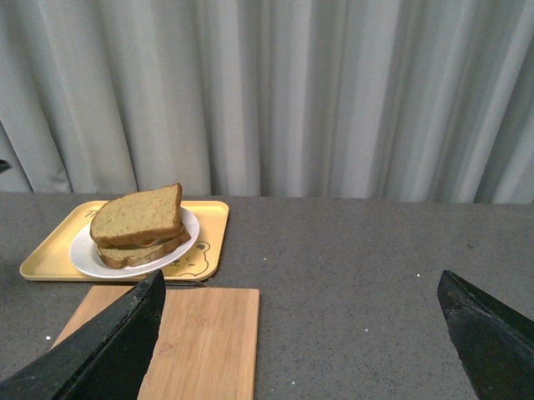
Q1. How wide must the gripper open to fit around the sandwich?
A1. 13.6cm.

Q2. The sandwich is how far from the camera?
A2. 49.3cm.

